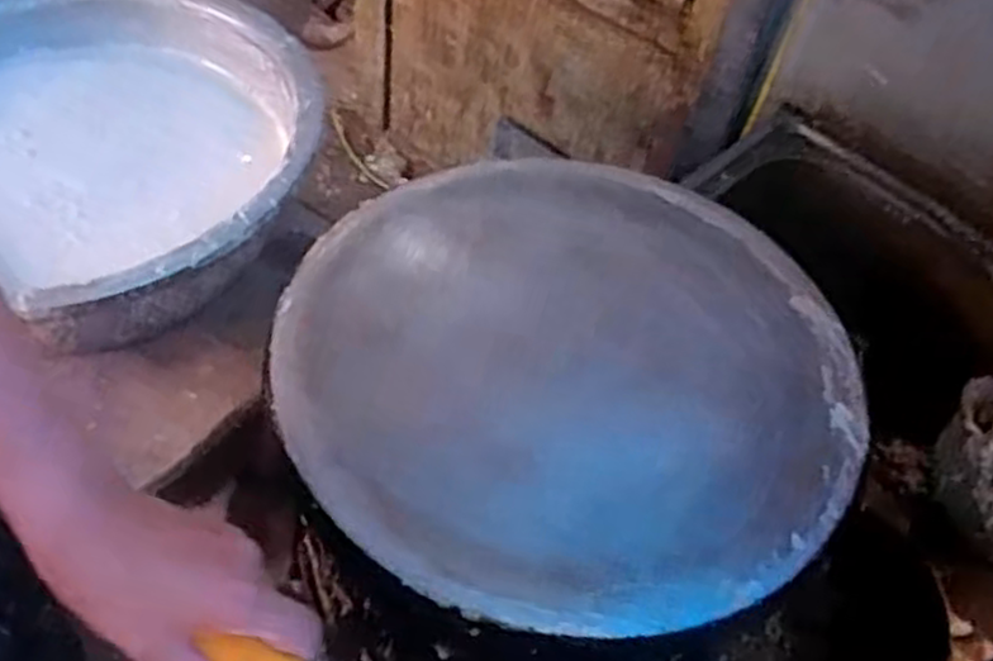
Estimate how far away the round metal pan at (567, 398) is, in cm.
59.6
